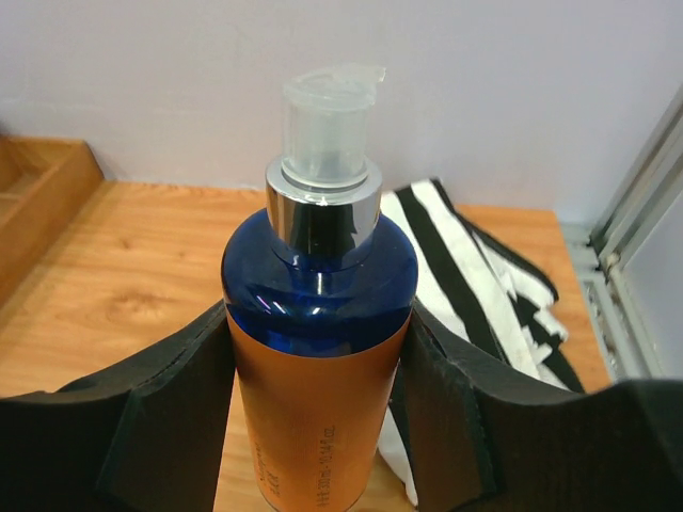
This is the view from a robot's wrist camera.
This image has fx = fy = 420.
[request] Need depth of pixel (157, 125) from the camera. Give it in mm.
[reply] 388 mm
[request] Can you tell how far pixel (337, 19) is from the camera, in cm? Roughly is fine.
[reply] 30 cm
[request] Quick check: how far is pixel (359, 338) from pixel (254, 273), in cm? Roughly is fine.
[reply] 3 cm
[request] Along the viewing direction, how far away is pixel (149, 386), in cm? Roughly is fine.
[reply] 7 cm
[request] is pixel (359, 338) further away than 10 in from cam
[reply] no
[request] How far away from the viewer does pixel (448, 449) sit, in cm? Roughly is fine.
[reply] 8 cm
